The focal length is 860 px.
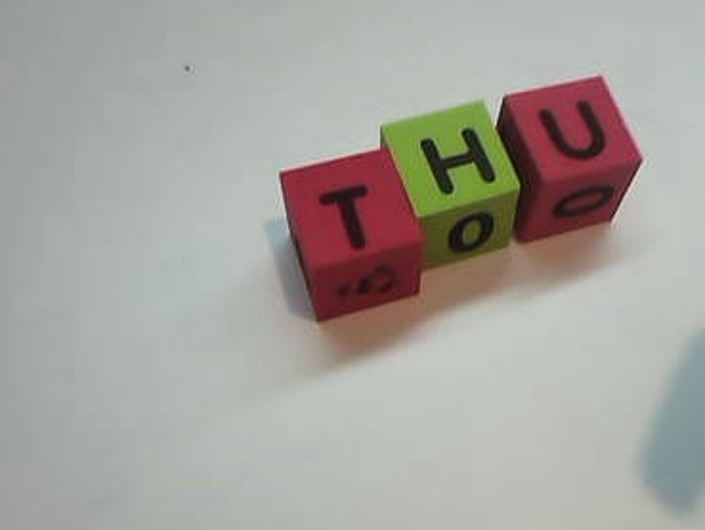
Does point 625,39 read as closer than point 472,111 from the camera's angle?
No

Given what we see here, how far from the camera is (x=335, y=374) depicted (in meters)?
0.392

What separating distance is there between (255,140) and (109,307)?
11.1cm

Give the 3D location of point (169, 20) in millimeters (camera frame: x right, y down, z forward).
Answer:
(-98, -132, 496)

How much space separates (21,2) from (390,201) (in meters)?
0.258

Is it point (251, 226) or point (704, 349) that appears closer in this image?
point (704, 349)

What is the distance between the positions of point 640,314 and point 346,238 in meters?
0.147

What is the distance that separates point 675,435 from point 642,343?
0.046 m

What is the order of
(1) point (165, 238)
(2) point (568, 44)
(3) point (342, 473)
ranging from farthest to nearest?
(2) point (568, 44) → (1) point (165, 238) → (3) point (342, 473)

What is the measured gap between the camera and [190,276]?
0.419 meters

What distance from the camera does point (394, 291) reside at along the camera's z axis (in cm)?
40.0

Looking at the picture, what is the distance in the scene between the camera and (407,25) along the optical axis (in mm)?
490

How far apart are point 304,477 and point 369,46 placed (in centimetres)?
24.0

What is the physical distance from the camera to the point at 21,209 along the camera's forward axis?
440 mm

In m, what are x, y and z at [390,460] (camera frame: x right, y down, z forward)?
(0.016, 0.084, 0.372)

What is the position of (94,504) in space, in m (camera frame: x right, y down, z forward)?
(-0.105, 0.099, 0.369)

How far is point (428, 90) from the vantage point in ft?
1.535

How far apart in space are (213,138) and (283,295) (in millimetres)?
98

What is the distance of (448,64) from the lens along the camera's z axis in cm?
47.6

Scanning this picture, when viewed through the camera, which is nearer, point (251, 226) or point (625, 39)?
point (251, 226)

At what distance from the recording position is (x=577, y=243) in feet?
1.377

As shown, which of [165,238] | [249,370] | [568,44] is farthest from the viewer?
[568,44]

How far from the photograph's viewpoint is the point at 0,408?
392 millimetres
